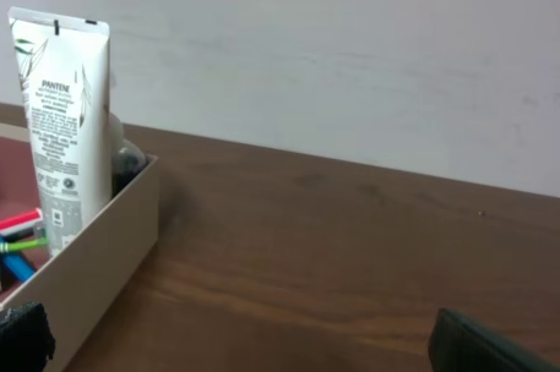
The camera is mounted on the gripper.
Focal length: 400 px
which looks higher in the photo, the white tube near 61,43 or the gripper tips The white tube near 61,43 is higher in the photo.
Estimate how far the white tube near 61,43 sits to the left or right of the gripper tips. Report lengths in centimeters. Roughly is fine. Probably 10 centimeters left.
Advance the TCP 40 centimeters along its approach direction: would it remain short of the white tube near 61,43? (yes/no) no
